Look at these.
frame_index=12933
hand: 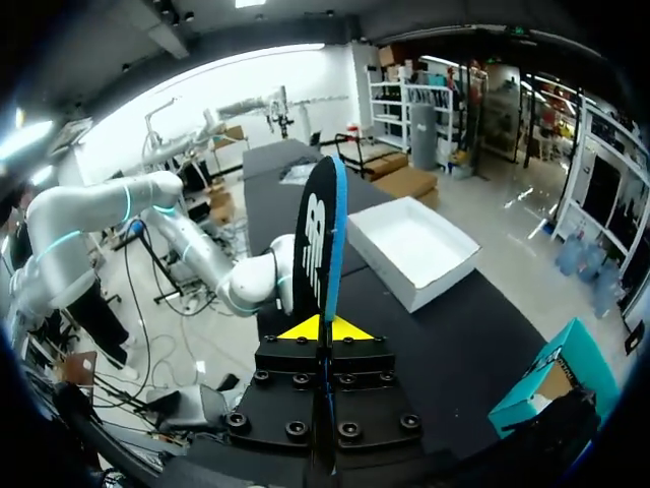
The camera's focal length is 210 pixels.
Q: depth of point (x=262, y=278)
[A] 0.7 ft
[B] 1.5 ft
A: B
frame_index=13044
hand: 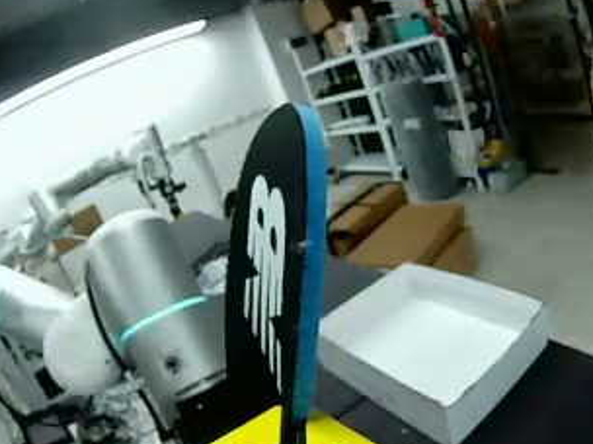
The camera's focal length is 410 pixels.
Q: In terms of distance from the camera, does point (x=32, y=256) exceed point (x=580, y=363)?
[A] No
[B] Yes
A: B
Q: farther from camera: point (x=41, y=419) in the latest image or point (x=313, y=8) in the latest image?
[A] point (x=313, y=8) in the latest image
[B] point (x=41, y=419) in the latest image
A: A
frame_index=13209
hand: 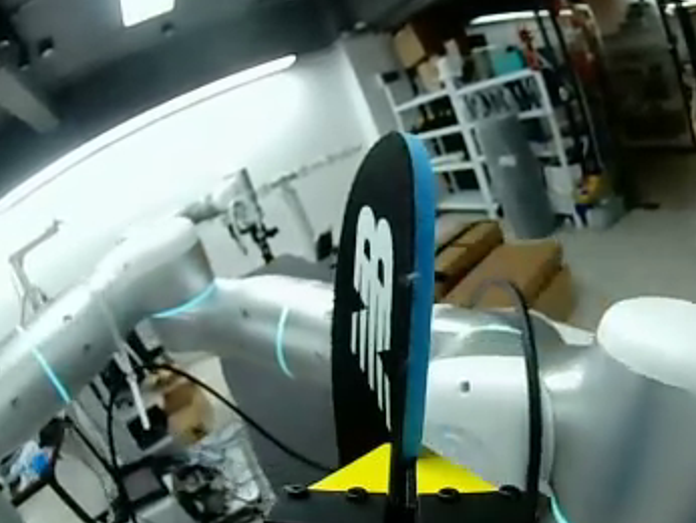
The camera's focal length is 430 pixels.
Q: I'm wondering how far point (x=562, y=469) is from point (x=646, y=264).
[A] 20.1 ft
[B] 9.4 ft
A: B
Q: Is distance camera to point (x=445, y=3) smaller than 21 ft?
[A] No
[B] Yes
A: B
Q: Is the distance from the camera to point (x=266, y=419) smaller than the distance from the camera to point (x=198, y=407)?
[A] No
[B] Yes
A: B
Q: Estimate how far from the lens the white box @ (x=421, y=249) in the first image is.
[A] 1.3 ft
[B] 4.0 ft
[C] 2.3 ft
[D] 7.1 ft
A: C
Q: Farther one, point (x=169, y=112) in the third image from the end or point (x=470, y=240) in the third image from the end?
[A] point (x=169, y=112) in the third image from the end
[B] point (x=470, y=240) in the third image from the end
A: A
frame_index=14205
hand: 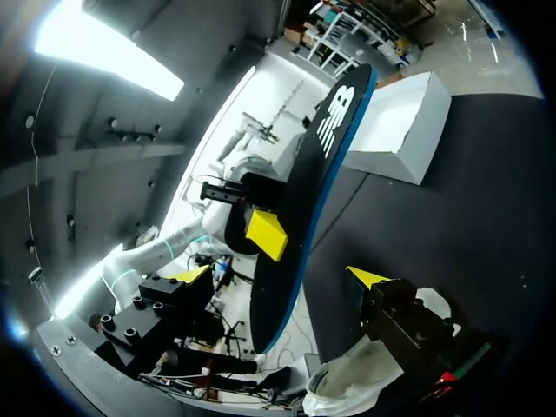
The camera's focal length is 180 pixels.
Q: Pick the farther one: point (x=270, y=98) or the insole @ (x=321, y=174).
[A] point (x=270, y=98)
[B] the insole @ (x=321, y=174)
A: A
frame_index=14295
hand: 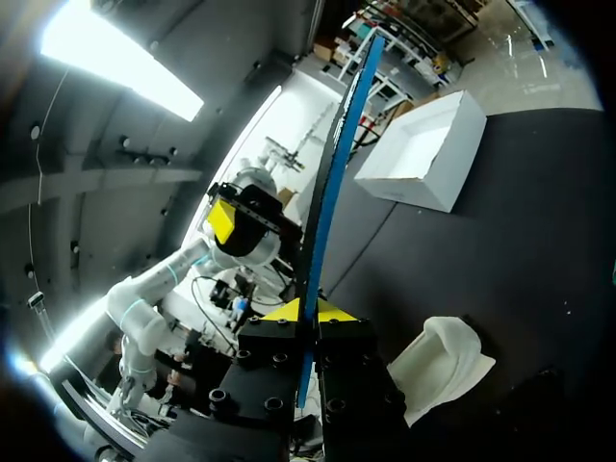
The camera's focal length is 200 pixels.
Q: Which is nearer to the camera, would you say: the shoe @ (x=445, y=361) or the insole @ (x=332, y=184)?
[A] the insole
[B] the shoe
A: A
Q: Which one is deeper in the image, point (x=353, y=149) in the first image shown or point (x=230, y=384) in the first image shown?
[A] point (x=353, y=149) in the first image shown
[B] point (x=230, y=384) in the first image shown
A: A
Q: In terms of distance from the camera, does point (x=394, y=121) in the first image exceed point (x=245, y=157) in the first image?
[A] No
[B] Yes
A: B
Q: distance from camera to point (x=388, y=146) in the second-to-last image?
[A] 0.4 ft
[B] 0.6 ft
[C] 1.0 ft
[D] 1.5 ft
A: D
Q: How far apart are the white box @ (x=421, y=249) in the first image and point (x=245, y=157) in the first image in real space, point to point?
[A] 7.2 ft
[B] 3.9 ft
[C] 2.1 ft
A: A
